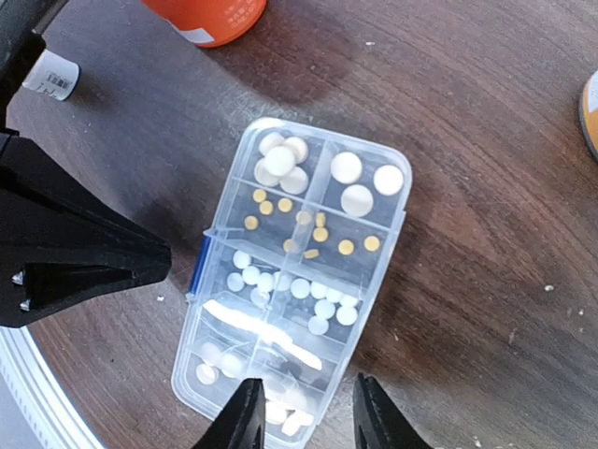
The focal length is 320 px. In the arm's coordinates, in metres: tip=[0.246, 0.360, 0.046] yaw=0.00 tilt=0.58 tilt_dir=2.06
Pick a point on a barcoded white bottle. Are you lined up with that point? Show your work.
Barcoded white bottle: pixel (52, 77)
Where the gripper would land: (326, 367)
Offset right in the image ≈ -0.195 m
Offset up in the image ≈ 0.173 m
Image right, in the arm's axes = (cos(yaw), sin(yaw)) = (cos(0.00), sin(0.00)) = (1.000, 0.000)
Image up, in the arm's axes = (-sin(yaw), cos(yaw)) = (0.000, 1.000)
Move = offset right · image right + offset up · image up = -0.195 · (1.000, 0.000) + 0.173 · (0.000, 1.000) = (-0.195, 0.173) m
Goal = tip + move = (0.246, 0.360) + (-0.195, 0.173) = (0.051, 0.533) m
Distance to move = √((-0.195)² + 0.173²) = 0.261 m
Lined up (within 0.02 m)? 0.261 ≥ 0.02, so no
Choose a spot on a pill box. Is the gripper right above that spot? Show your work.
Pill box: pixel (244, 337)
Where the gripper would land: (326, 367)
Offset right in the image ≈ -0.036 m
Offset up in the image ≈ 0.010 m
Image right, in the arm's axes = (cos(yaw), sin(yaw)) = (cos(0.00), sin(0.00)) = (1.000, 0.000)
Image up, in the arm's axes = (-sin(yaw), cos(yaw)) = (0.000, 1.000)
Move = offset right · image right + offset up · image up = -0.036 · (1.000, 0.000) + 0.010 · (0.000, 1.000) = (-0.036, 0.010) m
Goal = tip + move = (0.246, 0.360) + (-0.036, 0.010) = (0.210, 0.370) m
Distance to move = √((-0.036)² + 0.010²) = 0.037 m
Lined up (within 0.02 m)? 0.037 ≥ 0.02, so no
